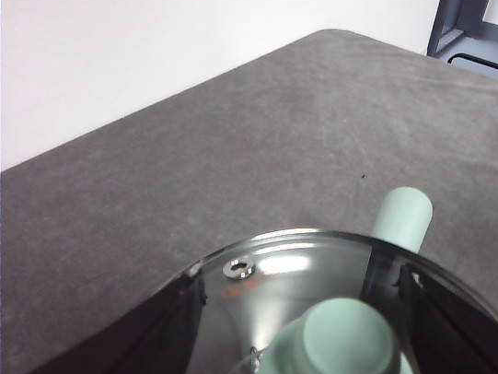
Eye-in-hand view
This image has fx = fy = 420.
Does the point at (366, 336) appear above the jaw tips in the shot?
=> no
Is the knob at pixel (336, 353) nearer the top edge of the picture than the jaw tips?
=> no
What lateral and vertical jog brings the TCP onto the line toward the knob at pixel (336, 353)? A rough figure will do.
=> 1 cm right, 1 cm down
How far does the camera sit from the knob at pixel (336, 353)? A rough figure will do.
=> 11 cm
